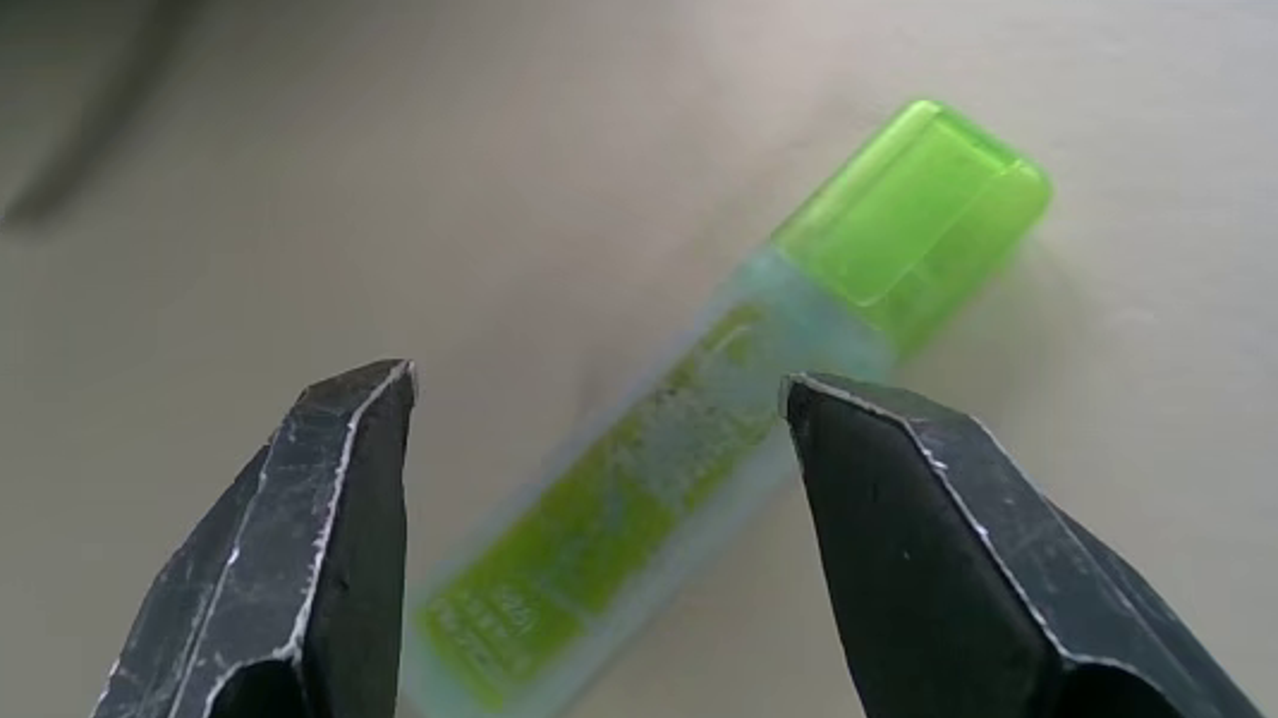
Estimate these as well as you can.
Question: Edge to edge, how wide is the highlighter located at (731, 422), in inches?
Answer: 0.9 inches

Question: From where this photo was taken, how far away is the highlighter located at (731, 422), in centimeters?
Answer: 12.5 centimeters

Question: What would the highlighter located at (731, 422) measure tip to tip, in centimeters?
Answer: 10.9 centimeters

